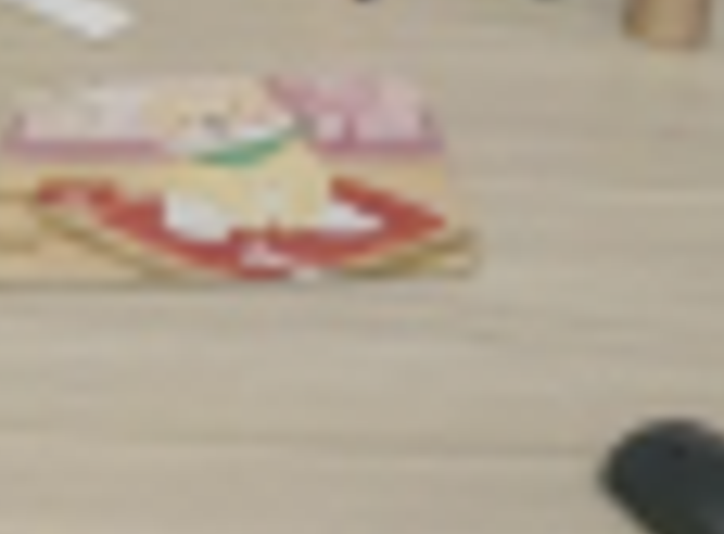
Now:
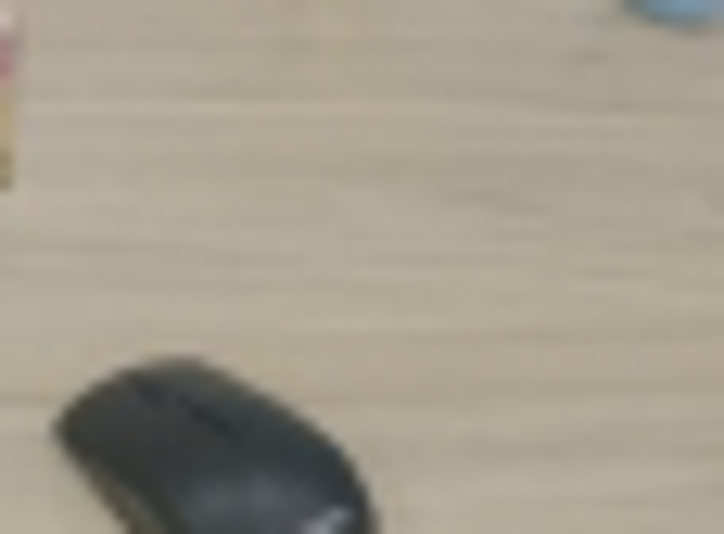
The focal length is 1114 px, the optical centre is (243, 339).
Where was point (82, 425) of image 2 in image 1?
[625, 471]
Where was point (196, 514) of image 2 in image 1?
out of view
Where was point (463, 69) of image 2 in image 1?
out of view
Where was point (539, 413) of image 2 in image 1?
out of view
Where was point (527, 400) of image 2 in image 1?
out of view
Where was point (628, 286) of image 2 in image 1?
out of view
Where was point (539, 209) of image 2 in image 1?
out of view
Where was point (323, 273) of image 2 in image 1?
out of view
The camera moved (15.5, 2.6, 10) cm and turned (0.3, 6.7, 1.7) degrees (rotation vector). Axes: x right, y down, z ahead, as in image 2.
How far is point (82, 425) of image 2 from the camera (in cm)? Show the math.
In image 1: (625, 471)
Lens distortion: too large to triangulate
Depth by eye ≈ 34.2 cm
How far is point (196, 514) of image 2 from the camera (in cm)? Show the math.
In image 1: out of view, so can't triangulate
Depth by eye ≈ 30.5 cm
